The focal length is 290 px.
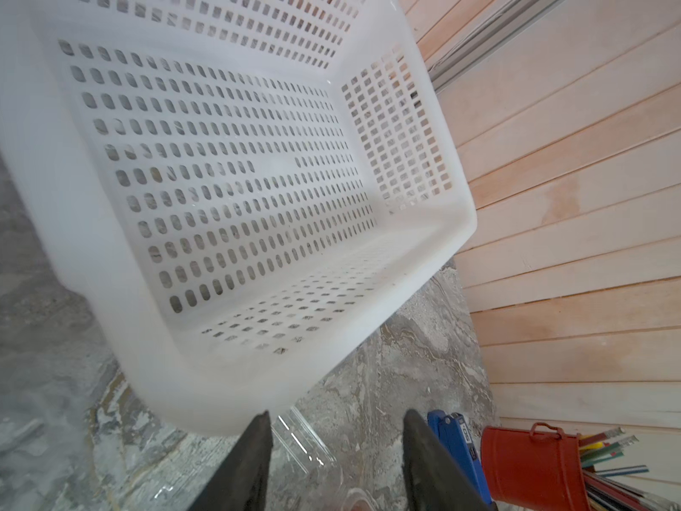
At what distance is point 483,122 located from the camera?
55.0 centimetres

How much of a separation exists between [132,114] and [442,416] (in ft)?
1.33

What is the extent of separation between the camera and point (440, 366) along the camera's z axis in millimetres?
389

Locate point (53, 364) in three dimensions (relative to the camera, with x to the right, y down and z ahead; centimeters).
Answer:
(-14.1, 5.0, 13.7)

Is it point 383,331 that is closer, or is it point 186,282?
point 186,282

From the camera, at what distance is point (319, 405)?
238 millimetres

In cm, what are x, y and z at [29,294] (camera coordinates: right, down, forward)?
(-15.3, 1.8, 13.7)

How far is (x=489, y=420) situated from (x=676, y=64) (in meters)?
0.53

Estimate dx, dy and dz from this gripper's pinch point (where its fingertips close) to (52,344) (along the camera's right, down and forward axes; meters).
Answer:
(-0.141, -0.011, 0.044)

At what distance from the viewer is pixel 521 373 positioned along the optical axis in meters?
0.54

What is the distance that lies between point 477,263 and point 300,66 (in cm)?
46.4

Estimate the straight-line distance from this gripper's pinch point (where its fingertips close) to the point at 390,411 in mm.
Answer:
232

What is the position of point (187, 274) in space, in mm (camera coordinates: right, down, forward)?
(-100, 12, 185)

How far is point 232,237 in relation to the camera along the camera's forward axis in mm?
214

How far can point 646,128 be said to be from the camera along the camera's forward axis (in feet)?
1.37

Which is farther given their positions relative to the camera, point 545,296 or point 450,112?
point 450,112

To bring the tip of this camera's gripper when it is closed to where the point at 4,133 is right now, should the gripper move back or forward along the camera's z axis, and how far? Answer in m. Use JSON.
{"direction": "back", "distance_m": 0.018}

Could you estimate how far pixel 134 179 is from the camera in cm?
17.5

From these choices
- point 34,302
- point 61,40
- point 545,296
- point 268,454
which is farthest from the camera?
point 545,296

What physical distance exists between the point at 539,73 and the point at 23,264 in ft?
2.19

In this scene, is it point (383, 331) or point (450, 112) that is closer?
point (383, 331)

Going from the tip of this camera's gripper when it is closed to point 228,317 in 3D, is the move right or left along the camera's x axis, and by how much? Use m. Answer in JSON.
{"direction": "left", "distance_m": 0.074}

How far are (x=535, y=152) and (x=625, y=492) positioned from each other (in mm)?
451

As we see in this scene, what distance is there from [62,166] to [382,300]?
154 millimetres

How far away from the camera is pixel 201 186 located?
206mm

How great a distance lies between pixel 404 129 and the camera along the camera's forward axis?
1.042 feet

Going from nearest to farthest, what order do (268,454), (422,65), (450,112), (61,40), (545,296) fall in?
1. (268,454)
2. (61,40)
3. (422,65)
4. (545,296)
5. (450,112)
